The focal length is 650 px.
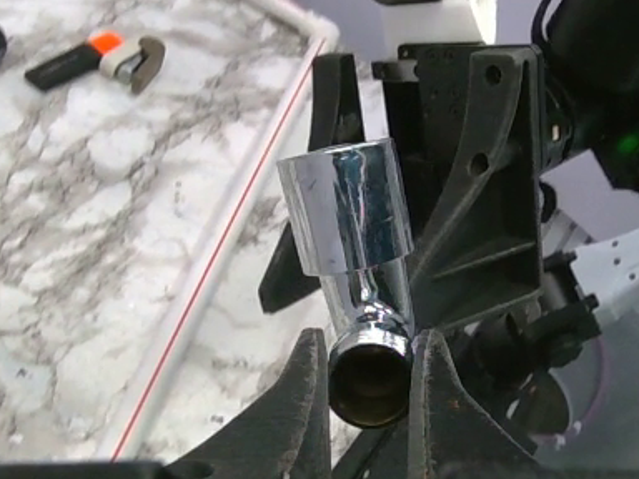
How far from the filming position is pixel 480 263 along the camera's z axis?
25.2 centimetres

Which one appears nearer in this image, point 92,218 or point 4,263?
point 4,263

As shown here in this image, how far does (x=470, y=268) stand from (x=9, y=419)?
0.343 m

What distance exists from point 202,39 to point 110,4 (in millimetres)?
98

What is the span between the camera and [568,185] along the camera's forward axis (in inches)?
33.59

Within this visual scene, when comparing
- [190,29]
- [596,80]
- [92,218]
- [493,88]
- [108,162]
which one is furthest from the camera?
[190,29]

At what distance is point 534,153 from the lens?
0.804 feet

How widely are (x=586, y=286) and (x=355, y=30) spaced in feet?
1.778

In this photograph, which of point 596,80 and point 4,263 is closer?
point 596,80

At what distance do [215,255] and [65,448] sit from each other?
18.9 centimetres

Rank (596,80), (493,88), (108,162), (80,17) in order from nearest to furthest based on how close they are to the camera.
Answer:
1. (493,88)
2. (596,80)
3. (108,162)
4. (80,17)

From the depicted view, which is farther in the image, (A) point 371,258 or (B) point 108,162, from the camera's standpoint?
(B) point 108,162

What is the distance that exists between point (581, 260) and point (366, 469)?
1.583ft

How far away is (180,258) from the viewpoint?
57.9cm

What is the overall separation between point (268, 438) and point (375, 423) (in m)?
0.050

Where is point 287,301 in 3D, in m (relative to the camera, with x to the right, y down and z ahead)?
(-0.014, 0.028, 0.292)

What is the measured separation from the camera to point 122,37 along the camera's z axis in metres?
0.716

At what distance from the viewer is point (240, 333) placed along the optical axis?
0.558 meters

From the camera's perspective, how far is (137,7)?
75.7 centimetres

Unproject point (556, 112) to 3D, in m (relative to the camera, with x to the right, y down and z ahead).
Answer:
(0.115, -0.062, 0.306)

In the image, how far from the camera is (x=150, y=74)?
2.249ft

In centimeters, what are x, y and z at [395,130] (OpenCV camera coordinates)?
(3.7, -5.2, 31.2)

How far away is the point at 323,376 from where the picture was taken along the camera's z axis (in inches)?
4.42
